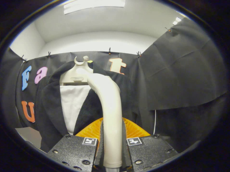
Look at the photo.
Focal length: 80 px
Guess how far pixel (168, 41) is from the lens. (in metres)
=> 0.422 metres
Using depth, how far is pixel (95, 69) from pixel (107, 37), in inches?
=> 44.7 inches
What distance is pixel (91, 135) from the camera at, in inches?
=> 2.9 inches
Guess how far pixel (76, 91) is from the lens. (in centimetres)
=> 21.4 centimetres
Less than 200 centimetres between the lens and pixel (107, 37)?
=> yes
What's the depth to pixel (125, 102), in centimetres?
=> 22.1 centimetres
